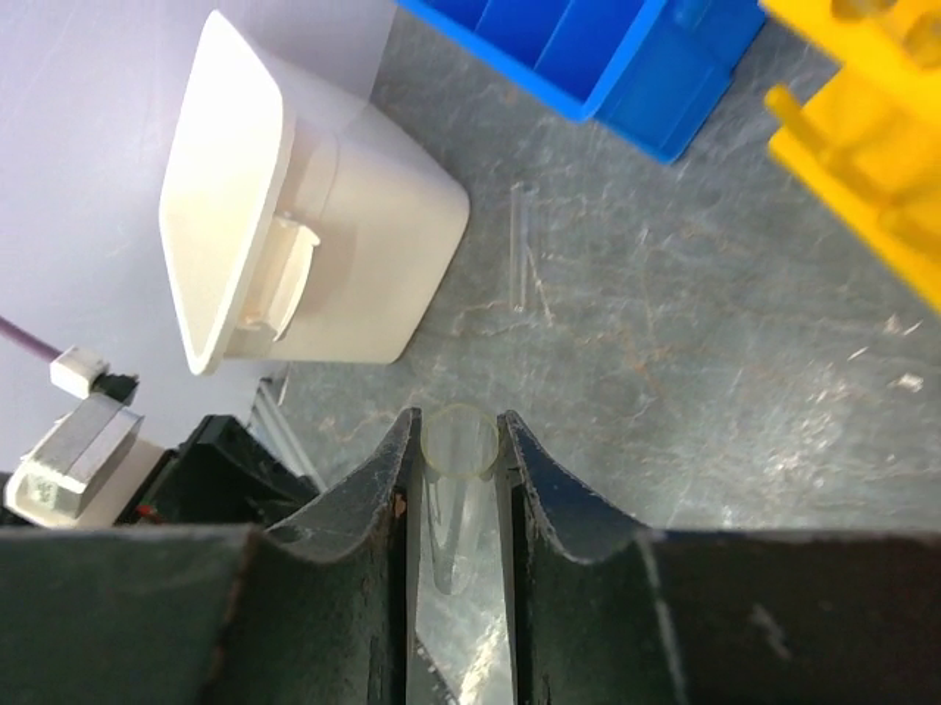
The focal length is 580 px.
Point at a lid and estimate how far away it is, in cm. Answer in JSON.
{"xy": [233, 140], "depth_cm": 62.6}
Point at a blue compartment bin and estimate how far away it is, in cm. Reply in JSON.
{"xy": [641, 66], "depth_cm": 28.1}
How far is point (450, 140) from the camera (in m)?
0.526
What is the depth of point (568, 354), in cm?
39.0
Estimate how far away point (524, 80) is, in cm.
32.4
